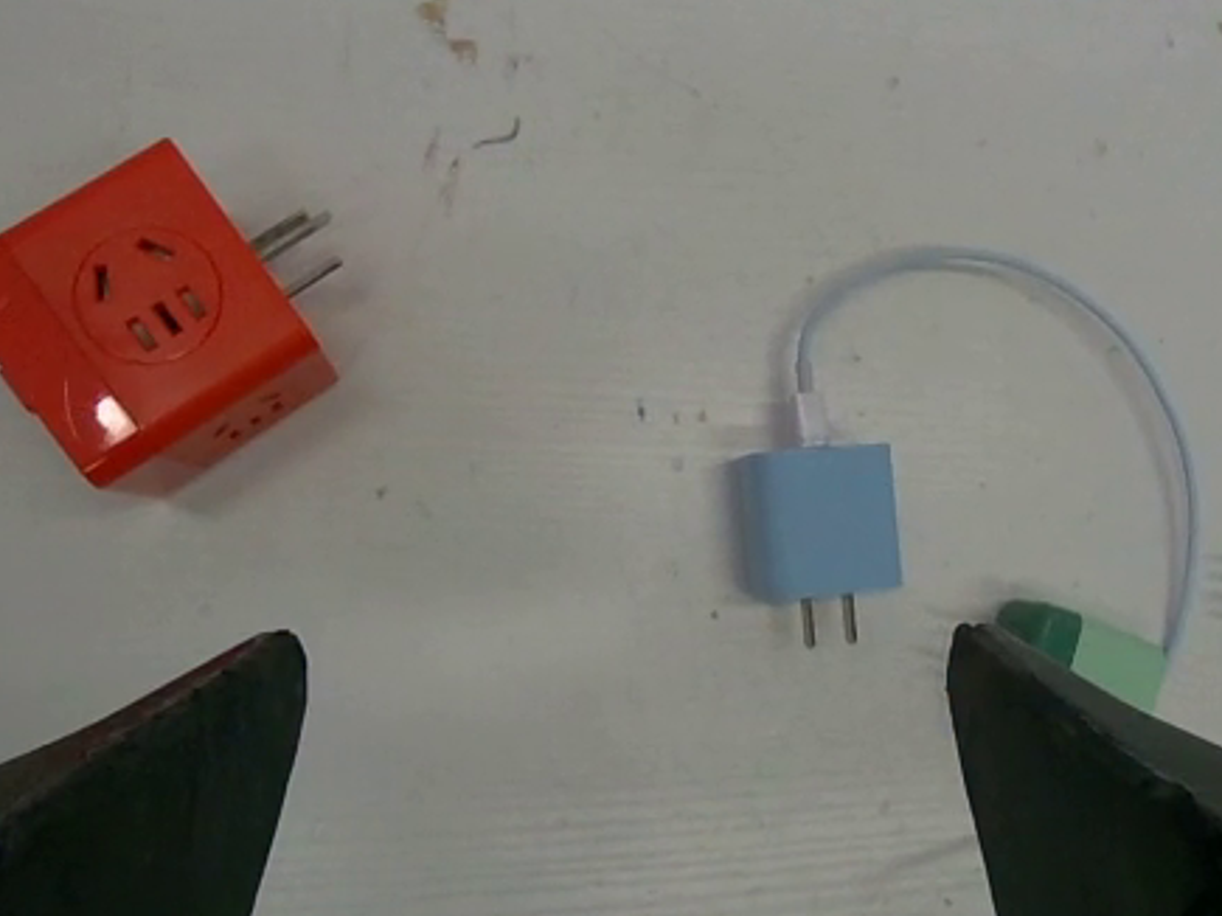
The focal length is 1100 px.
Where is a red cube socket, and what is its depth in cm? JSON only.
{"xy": [139, 324], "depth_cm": 24.1}
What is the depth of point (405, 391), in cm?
30.9
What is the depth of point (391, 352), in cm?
30.9
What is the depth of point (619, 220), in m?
0.325
